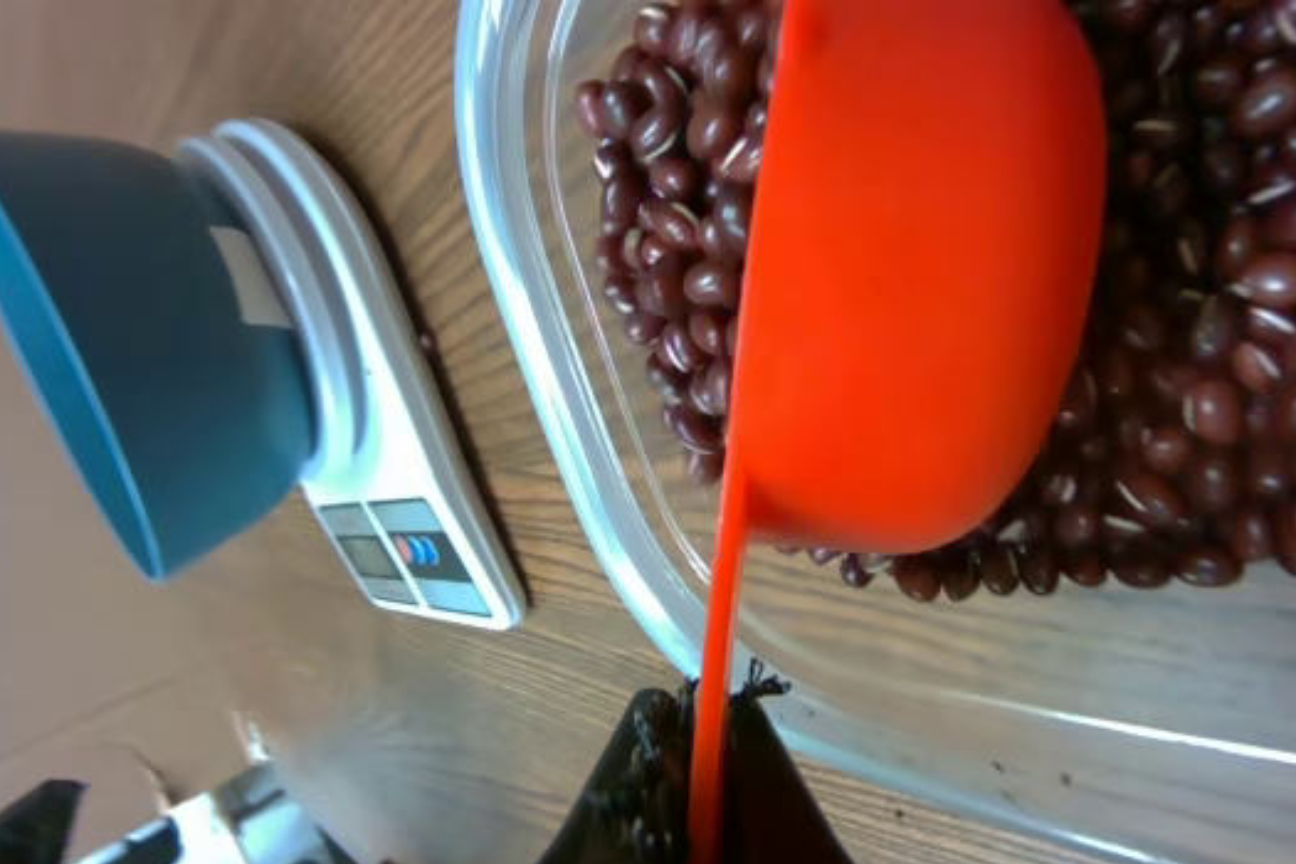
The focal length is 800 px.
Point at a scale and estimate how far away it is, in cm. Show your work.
Position in the image: (386, 477)
Endpoints: (240, 122), (445, 619)
Span in the image = sqrt((445 - 240)**2 + (619 - 122)**2) = 538 px
Physical span ~ 21.1 cm
Depth = focal length * physical span / span in the image = 800 * 21.1 / 538 = 31.4 cm
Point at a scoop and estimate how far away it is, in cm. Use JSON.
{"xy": [934, 156], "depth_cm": 7.9}
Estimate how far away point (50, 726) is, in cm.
87.2
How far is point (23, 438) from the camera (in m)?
0.865
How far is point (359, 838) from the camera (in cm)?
76.1
